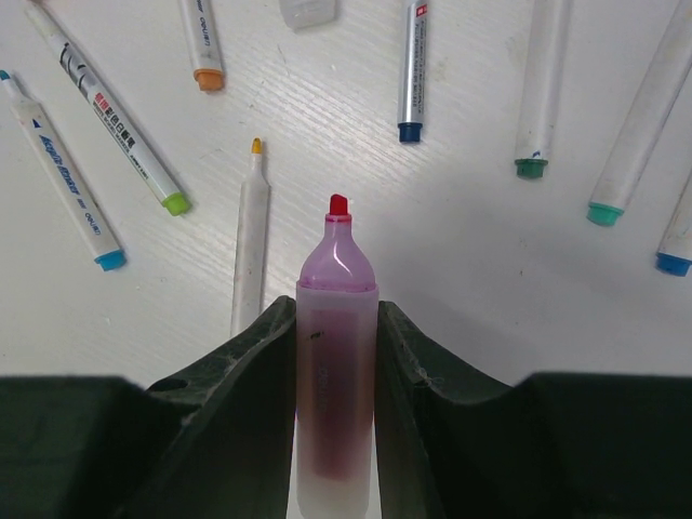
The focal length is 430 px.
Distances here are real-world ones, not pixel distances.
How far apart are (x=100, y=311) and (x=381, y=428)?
0.184 m

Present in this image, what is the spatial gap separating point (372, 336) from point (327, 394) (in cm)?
2.0

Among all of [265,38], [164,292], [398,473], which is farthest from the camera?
[164,292]

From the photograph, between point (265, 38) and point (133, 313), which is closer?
point (265, 38)

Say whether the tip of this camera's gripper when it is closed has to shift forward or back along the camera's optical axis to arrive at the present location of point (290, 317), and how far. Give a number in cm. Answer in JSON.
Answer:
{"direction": "back", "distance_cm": 2.9}

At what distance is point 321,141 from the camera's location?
0.629ft

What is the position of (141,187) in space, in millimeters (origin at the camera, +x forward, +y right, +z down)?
(209, -100, -34)

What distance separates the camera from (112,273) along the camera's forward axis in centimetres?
21.8

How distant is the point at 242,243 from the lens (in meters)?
0.196

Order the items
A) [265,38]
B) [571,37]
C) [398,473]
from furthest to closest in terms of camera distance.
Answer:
1. [265,38]
2. [571,37]
3. [398,473]

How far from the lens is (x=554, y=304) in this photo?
0.185 meters

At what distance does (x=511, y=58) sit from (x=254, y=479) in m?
0.180

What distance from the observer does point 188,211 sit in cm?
20.6

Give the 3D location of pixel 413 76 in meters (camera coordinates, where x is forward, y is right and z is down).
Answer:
(0.173, 0.029, -0.074)

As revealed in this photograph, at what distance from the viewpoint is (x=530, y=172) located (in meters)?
0.173

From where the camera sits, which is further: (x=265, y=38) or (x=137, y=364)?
(x=137, y=364)

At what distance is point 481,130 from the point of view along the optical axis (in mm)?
180

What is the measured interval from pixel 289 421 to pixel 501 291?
0.396ft

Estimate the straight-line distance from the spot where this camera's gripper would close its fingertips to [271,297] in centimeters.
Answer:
6.5

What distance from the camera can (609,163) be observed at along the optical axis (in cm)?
16.9

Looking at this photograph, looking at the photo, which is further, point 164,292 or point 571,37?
point 164,292

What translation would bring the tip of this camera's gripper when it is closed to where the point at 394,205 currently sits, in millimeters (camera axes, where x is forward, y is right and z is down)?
(41, 25, -41)

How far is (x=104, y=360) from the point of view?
0.226m

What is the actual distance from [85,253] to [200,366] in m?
0.172

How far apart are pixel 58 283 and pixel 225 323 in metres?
0.096

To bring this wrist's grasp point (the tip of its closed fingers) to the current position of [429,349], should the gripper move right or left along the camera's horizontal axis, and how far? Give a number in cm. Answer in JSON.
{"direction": "right", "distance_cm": 2.2}

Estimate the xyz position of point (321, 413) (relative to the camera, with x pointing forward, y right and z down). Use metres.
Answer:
(0.118, -0.006, 0.044)
